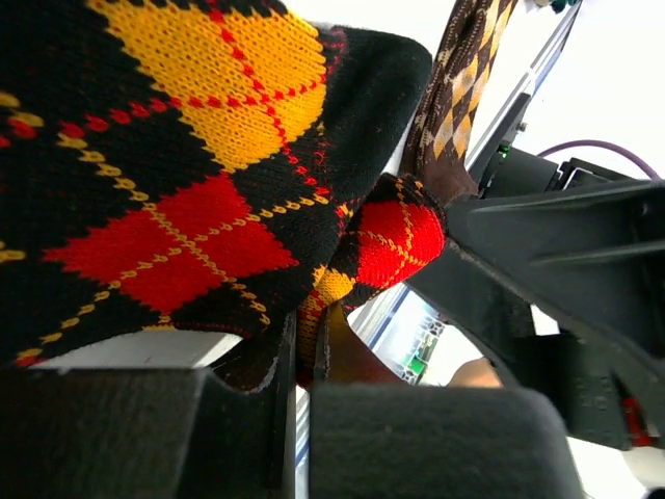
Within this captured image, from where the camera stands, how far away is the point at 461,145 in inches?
9.85

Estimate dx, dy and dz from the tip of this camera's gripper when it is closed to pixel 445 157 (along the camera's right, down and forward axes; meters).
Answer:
(0.071, -0.072, 0.084)

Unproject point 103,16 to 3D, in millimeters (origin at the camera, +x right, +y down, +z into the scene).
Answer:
(-31, -32, 55)

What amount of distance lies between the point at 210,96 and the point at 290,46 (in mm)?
20

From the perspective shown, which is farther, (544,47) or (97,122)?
(544,47)

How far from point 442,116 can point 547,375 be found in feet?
0.465

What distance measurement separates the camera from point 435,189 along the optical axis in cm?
21.6

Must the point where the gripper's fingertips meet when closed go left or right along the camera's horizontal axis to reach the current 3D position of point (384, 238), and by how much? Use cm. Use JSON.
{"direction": "right", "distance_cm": 2.3}

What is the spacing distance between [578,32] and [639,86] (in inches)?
4.36

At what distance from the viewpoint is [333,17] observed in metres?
0.107

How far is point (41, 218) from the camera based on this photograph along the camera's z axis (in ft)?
0.204

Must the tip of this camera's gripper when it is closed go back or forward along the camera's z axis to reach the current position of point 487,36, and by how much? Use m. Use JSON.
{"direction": "forward", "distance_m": 0.047}

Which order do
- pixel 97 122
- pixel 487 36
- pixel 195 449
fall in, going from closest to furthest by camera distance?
pixel 195 449 < pixel 97 122 < pixel 487 36

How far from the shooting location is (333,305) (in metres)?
0.126

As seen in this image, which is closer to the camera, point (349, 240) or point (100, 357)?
point (100, 357)

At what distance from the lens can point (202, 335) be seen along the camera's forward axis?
124 millimetres

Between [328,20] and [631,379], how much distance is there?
15.3cm

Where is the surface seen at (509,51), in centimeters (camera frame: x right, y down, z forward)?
(13.2, -14.9, 29.8)

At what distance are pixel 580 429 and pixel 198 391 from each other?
218 millimetres

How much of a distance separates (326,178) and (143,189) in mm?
50

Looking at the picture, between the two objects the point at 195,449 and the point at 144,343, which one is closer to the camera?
the point at 195,449

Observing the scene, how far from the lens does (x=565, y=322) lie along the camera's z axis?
143mm

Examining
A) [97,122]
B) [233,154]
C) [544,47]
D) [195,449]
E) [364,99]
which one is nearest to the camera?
[195,449]

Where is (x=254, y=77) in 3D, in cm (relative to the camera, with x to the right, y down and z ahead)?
(-1.5, -3.3, 7.7)

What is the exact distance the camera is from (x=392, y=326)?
39.6 cm

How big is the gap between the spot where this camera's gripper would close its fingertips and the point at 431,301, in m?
0.077

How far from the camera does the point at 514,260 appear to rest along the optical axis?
5.53 inches
